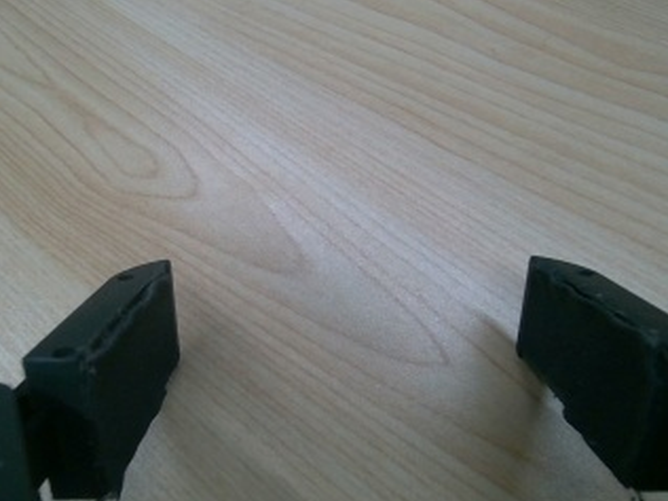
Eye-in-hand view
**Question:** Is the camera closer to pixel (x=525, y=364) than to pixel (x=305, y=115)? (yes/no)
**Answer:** yes

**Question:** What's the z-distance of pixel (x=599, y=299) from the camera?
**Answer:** roughly 0.071m

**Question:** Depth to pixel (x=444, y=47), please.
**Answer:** roughly 0.157m

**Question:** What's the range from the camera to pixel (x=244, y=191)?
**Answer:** roughly 0.124m

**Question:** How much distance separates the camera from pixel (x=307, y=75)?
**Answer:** roughly 0.147m

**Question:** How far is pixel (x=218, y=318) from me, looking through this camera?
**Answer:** roughly 0.106m

